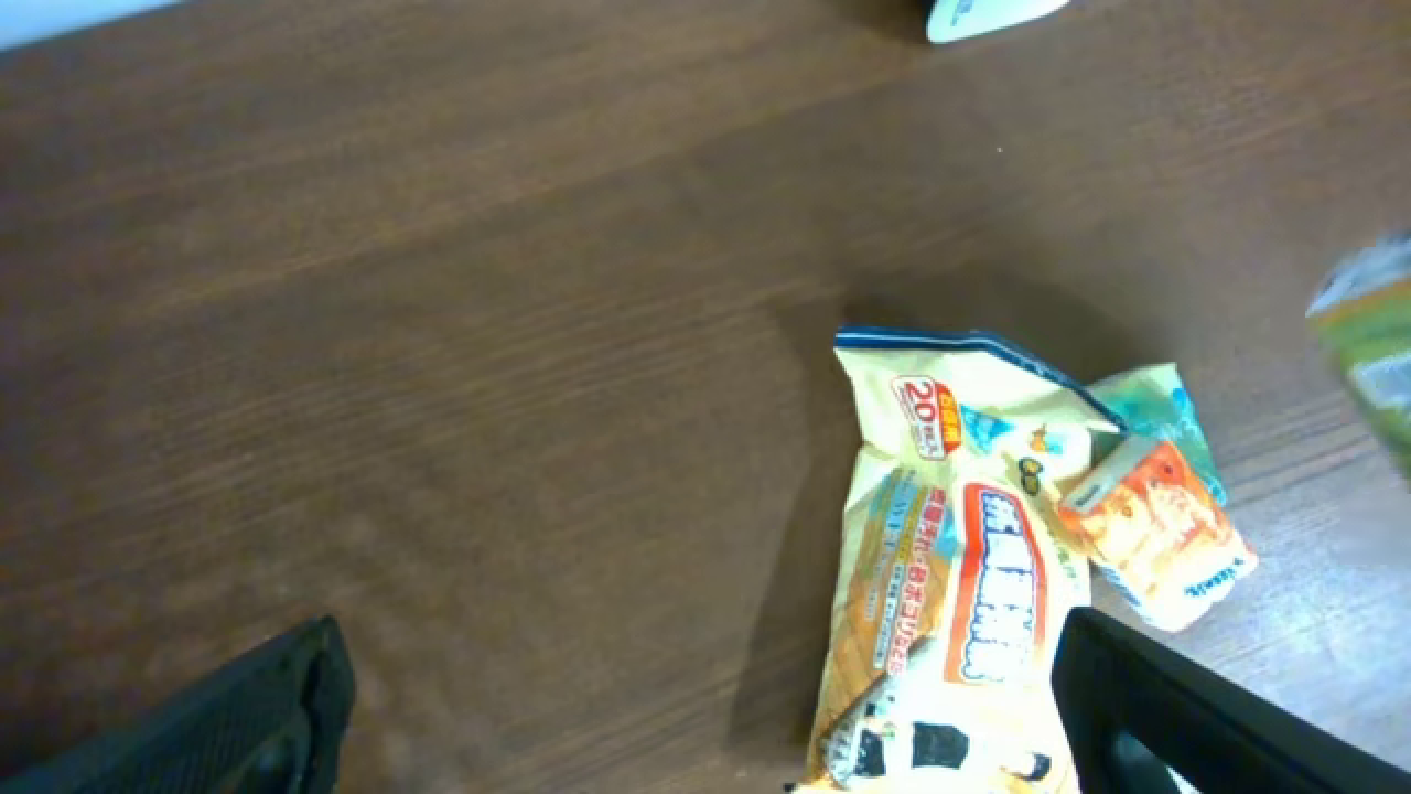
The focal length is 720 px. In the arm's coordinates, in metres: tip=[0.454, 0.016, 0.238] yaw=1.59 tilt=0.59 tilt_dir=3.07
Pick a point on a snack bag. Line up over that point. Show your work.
Snack bag: pixel (962, 583)
Going straight down, the gripper lands at: (674, 537)
Error right in the picture ≈ 0.117 m
Error up in the picture ≈ -0.015 m
Picture right, in the arm's axes = (cos(yaw), sin(yaw)) = (cos(1.59), sin(1.59)) = (-0.019, 1.000)
Picture up, in the arm's axes = (-sin(yaw), cos(yaw)) = (-1.000, -0.019)
Move = error right · picture right + error up · picture up = 0.117 · (-0.019, 1.000) + (-0.015) · (-1.000, -0.019) = (0.013, 0.117) m
Target = tip + move = (0.454, 0.016) + (0.013, 0.117) = (0.467, 0.133) m
Distance to move = √(0.013² + 0.117²) = 0.118 m
Lined up before the move (within 0.02 m)? 0.118 ≥ 0.02, so no
